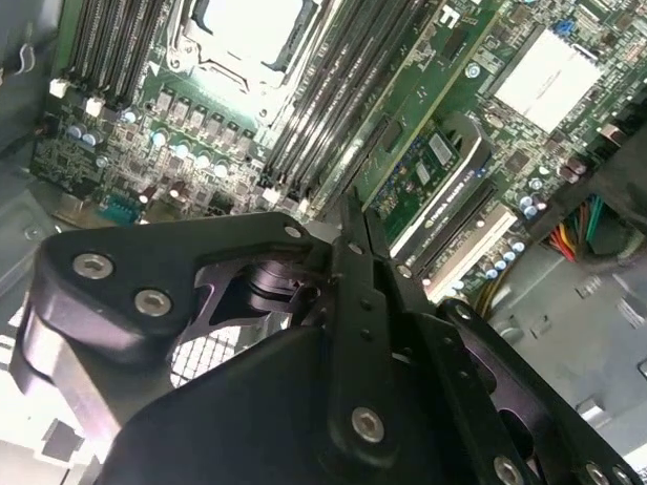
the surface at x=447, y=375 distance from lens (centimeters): 8
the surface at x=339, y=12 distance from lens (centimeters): 22
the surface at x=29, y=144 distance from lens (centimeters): 26
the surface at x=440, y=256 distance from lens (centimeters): 30
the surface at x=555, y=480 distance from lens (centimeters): 8
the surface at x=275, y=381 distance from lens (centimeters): 7
